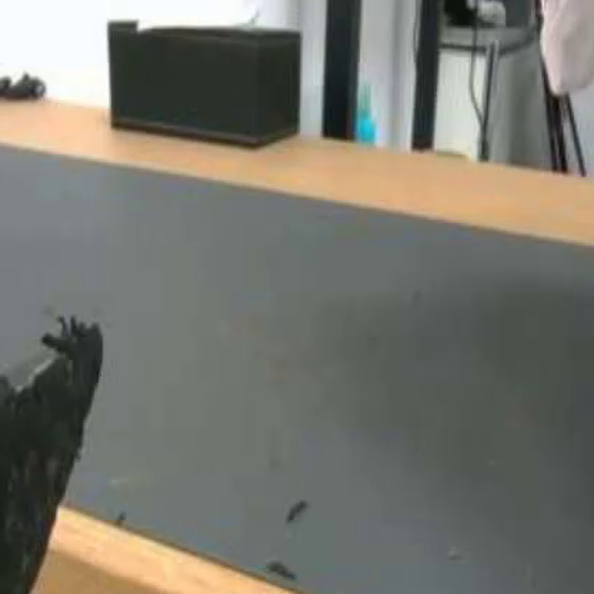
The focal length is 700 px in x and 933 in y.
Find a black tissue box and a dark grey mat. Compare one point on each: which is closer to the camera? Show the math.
Black tissue box: pixel (202, 80), depth: about 80.1 cm
Dark grey mat: pixel (222, 320), depth: about 41.2 cm
Comparison: 41.2 < 80.1
Closer to the camera: dark grey mat
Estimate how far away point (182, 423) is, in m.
0.322
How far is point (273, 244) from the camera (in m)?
0.526
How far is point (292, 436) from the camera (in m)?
0.317
